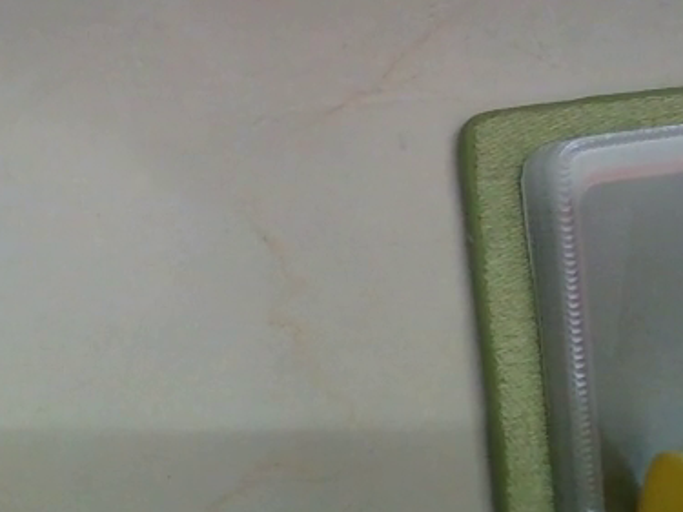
Measured in 3D, the distance from the spot at pixel (0, 492) to the spot at pixel (443, 35) is 9 cm.
The distance of the spot at pixel (682, 370) from the spot at pixel (274, 378) is about 6 cm.
From the viewpoint of this photo, the spot at pixel (620, 476) is 11 cm away.
The range from the camera to the spot at pixel (682, 370) is 11 cm.
The camera's distance to the spot at pixel (190, 268) comes out to 10 cm.
Taking depth into account, the spot at pixel (620, 476) and the spot at pixel (190, 268) are 7 cm apart.
Relative to the camera, the spot at pixel (274, 378) sits at a depth of 10 cm.
